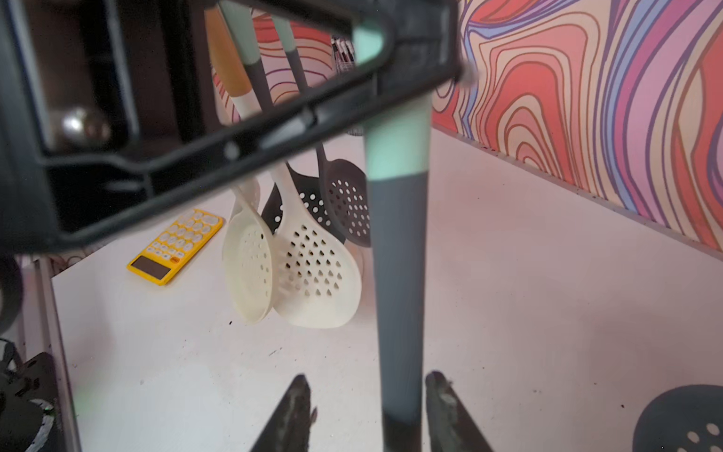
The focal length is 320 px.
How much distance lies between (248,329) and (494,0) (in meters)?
0.599

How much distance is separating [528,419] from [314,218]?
298mm

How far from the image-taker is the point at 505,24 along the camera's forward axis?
0.497 meters

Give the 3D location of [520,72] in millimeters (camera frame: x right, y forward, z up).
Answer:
(270, 520, 243)

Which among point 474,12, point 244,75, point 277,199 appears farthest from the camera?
point 474,12

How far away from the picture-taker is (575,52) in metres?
0.449

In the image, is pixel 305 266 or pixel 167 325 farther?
pixel 167 325

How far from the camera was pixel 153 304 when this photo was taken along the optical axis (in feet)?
1.593

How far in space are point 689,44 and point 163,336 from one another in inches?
29.64

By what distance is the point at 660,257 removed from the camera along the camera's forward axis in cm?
43.0

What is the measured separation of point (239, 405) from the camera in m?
0.384

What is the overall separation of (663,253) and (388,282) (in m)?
0.539

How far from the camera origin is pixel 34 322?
488 millimetres

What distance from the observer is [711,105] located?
374 mm

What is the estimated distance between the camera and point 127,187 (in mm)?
68

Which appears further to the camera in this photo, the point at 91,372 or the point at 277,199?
the point at 91,372

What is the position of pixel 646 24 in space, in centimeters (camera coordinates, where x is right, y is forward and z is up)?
(35.6, 37.8, 23.4)

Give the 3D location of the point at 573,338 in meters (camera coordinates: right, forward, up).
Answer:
(0.255, 0.382, -0.125)

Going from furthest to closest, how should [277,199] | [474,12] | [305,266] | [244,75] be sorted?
[474,12], [305,266], [277,199], [244,75]

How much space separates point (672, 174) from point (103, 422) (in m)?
0.804

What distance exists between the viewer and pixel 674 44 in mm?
369

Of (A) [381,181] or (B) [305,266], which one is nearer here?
(A) [381,181]

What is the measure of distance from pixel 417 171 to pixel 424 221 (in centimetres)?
1.3
